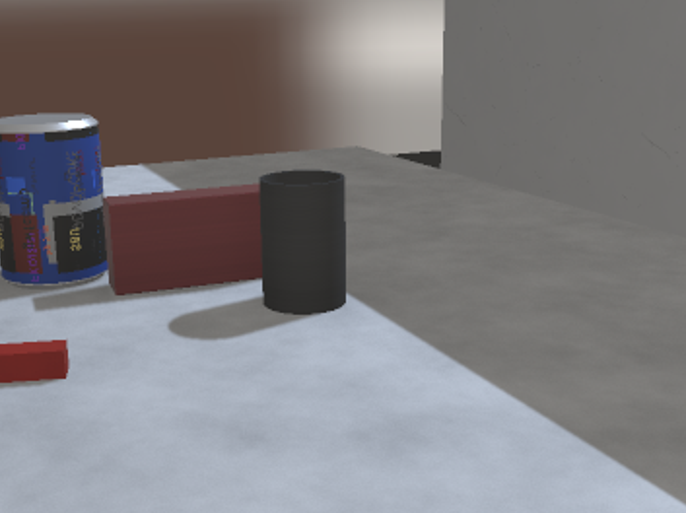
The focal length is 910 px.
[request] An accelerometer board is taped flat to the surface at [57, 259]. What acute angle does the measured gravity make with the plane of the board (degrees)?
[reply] 0°.
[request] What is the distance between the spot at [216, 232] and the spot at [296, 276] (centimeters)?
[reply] 8.6 cm.
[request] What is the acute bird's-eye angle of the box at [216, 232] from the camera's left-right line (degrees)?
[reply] 22°.
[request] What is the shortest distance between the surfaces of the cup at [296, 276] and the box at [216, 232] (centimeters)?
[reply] 3.2 cm.
